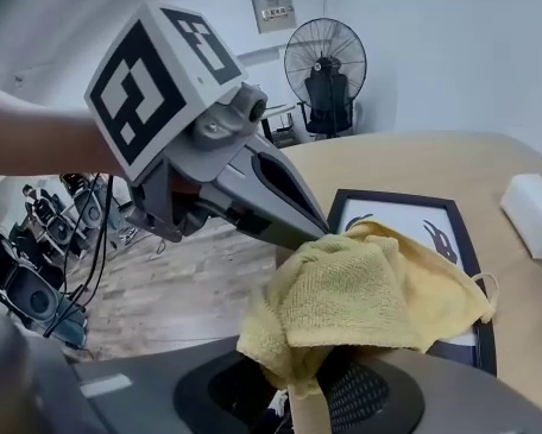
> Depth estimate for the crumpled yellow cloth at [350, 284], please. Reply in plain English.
7.4 cm.
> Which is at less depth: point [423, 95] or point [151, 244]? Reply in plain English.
Pretty sure it's point [423, 95].
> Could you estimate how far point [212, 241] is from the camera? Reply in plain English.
151.9 cm or so.
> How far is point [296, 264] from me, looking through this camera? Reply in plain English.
8.7 cm, roughly.
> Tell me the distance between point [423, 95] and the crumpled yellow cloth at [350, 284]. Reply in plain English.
146.9 cm
